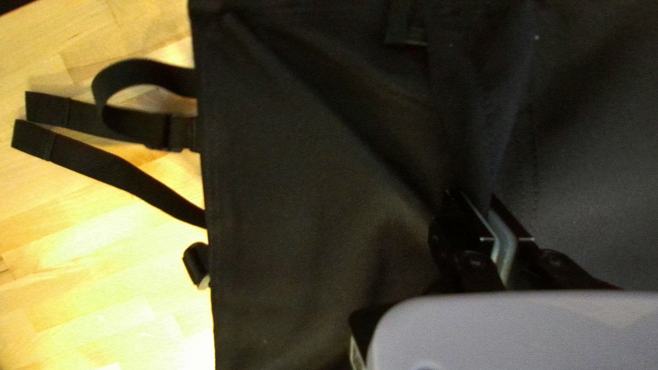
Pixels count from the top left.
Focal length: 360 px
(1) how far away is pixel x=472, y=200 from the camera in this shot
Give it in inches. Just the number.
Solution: 5.8
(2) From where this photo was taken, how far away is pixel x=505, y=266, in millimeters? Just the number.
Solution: 126
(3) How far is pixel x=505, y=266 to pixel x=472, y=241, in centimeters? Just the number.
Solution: 1.4
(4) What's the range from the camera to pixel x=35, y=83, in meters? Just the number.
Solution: 0.319
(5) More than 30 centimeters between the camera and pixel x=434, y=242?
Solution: no
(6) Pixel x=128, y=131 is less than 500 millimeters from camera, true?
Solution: yes
